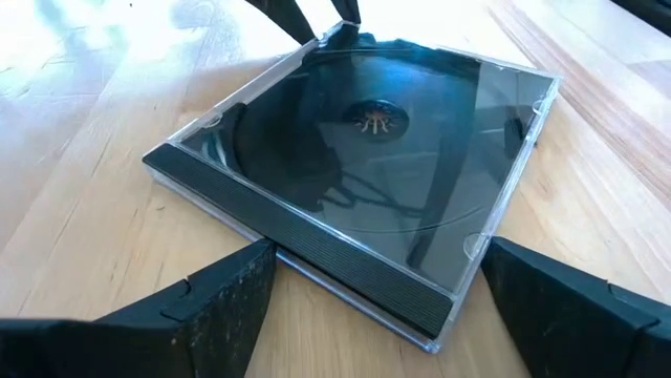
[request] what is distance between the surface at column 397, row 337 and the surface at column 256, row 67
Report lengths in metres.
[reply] 0.156 m
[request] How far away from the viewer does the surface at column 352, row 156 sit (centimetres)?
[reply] 13.0 cm
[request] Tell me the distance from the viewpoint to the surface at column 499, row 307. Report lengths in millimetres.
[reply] 94 mm
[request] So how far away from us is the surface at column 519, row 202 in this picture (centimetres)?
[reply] 12.1 cm
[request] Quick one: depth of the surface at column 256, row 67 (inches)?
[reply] 7.3 in
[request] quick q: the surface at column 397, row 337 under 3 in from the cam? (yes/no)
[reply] no
